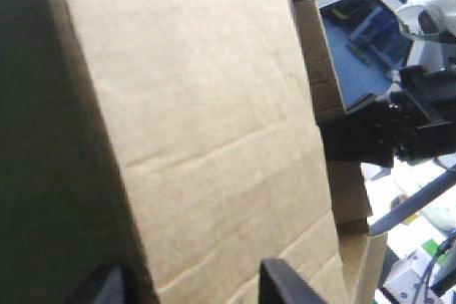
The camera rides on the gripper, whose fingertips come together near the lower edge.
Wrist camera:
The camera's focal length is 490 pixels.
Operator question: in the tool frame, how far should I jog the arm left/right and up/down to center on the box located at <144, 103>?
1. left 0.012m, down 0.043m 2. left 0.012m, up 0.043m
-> 2.
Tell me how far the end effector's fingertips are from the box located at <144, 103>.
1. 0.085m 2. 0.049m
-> 2.
